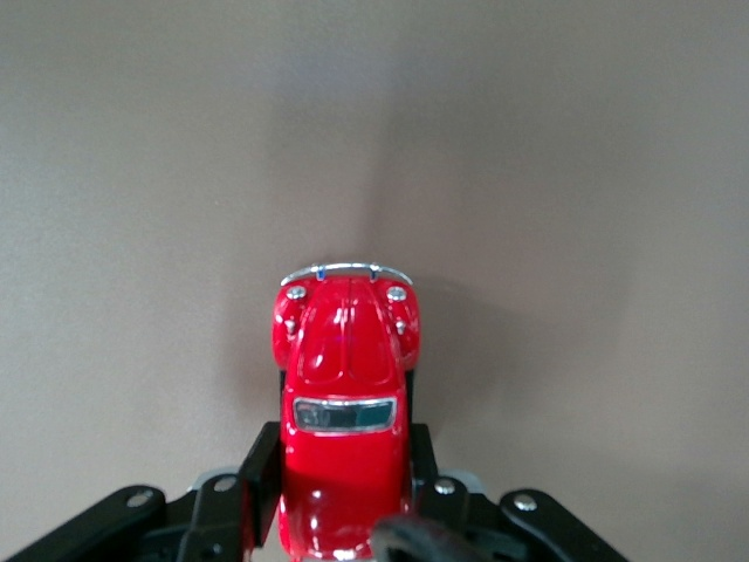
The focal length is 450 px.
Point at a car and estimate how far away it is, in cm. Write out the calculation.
Position in the image: (346, 336)
Endpoints: (281, 412), (410, 409)
Size in pixels = √((410 - 281)² + (412 - 409)²) = 129 px
Actual size ≈ 3.8 cm
Distance = focal length × actual size / size in pixels = 450 × 3.8 / 129 = 13.3 cm
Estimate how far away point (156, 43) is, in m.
0.152
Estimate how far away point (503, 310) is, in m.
0.167
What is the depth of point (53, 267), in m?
0.158
